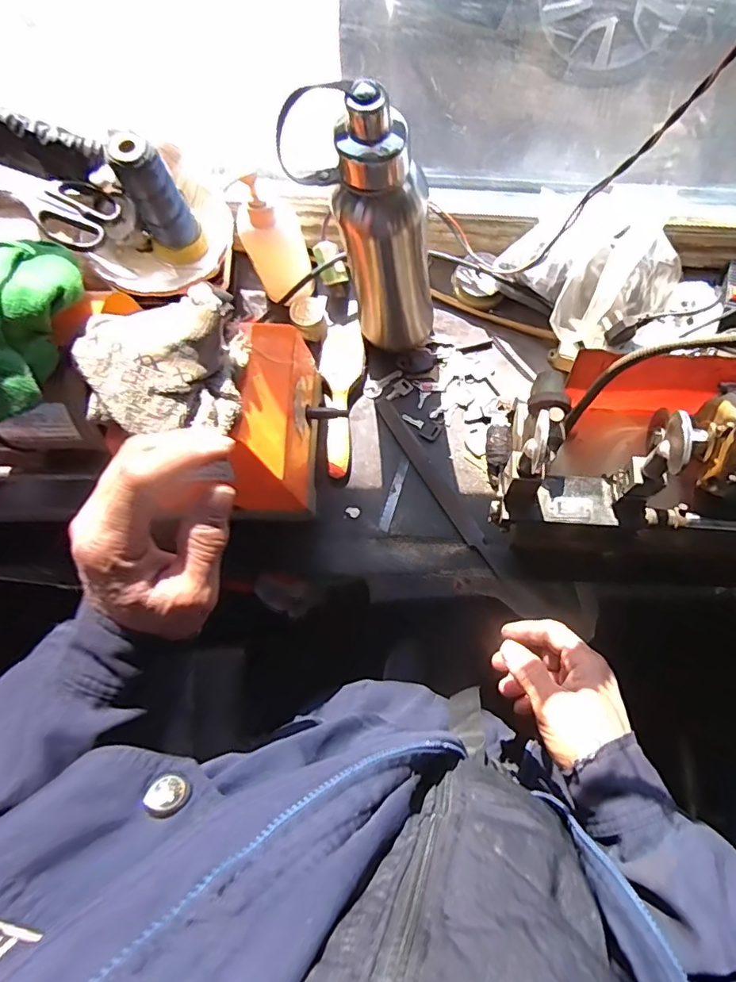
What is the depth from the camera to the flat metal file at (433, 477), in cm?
57.5
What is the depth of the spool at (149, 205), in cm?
51.4
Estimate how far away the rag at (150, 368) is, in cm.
39.5
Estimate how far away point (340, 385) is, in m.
0.573
